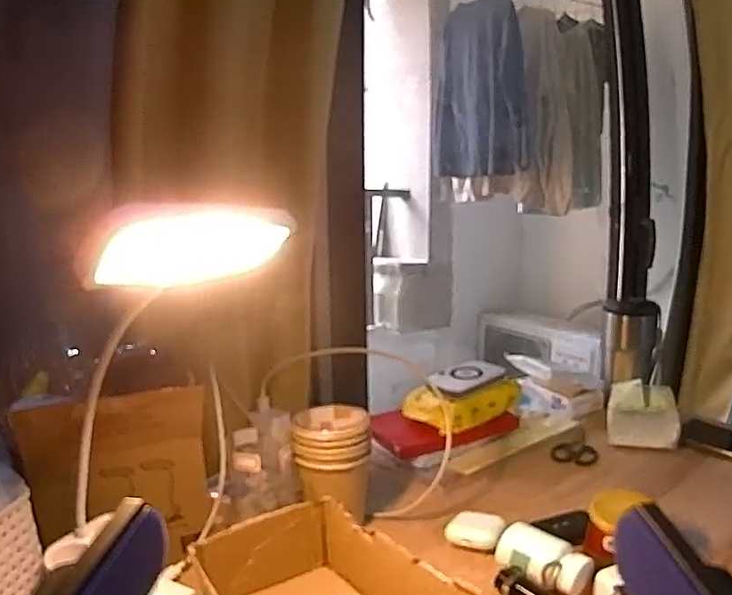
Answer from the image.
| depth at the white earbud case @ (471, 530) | 44.4 centimeters. |
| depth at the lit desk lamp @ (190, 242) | 26.3 centimeters. |
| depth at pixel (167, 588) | 37.2 centimeters. |
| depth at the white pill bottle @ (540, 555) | 37.6 centimeters. |
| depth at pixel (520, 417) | 67.5 centimeters. |
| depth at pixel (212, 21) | 49.4 centimeters. |
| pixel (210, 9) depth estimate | 49.0 centimeters. |
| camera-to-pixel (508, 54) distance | 160.6 centimeters. |
